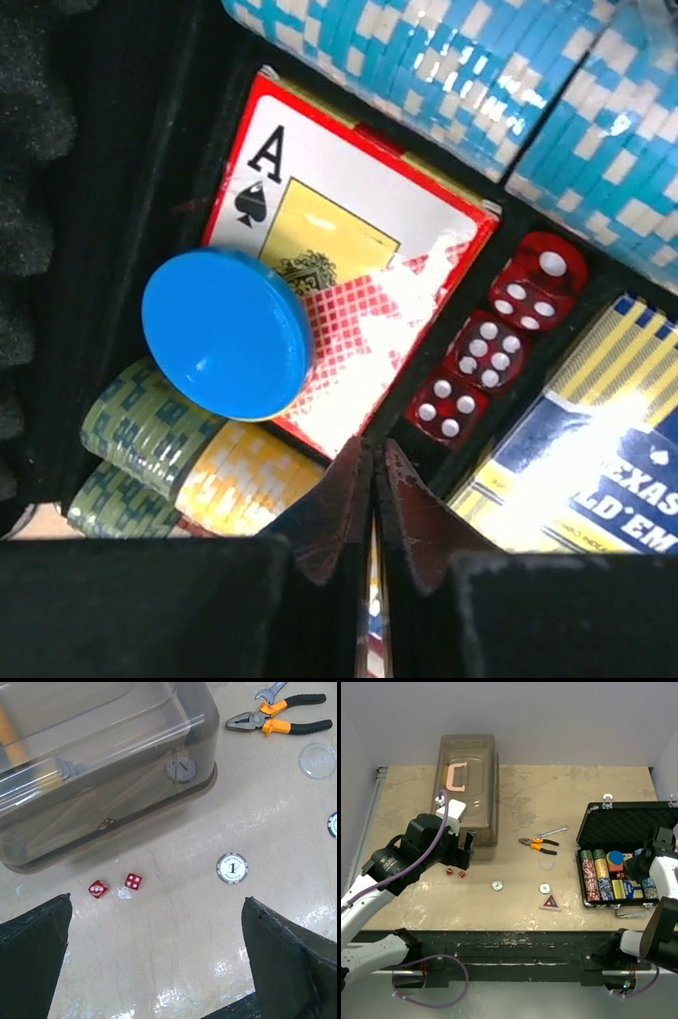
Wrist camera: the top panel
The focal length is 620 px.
The blue disc at (228, 335) is positioned to the gripper's left.
Along where the gripper points, the separation between its tips and the blue disc at (228, 335) is 31 mm.
To reach the blue card box at (663, 452), the hand has to go right.
With respect to the gripper tips, the lateral displacement of the red card pack at (364, 212) is 2 mm left.
The distance between the lens and the red card pack at (364, 212) is 146 mm.
The distance between the lens and the blue card box at (663, 452) is 149 mm.
